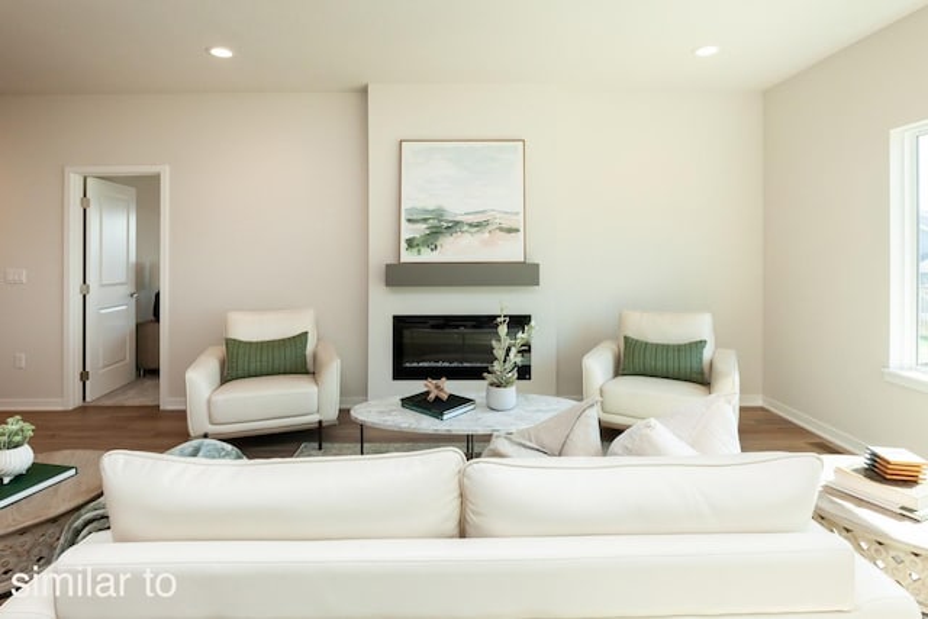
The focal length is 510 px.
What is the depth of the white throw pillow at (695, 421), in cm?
135.2
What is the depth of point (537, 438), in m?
1.354
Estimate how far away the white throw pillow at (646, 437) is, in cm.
121.3
